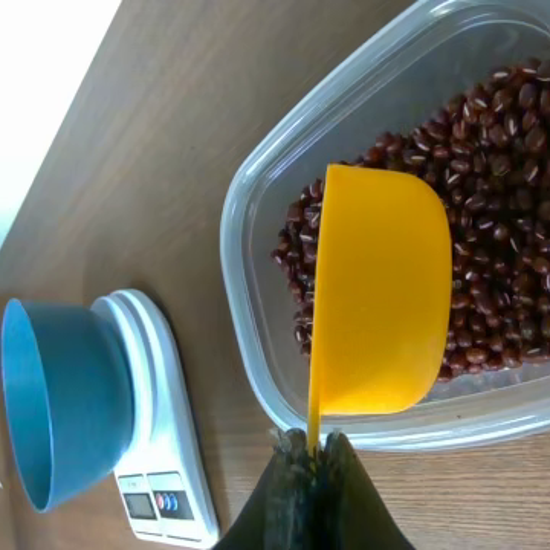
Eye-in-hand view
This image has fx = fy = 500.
What size is the yellow scoop at x=382, y=292 along its longest edge, in cm?
5.6

Which object has the greater depth, the scale at x=159, y=471 or the yellow scoop at x=382, y=292?
scale

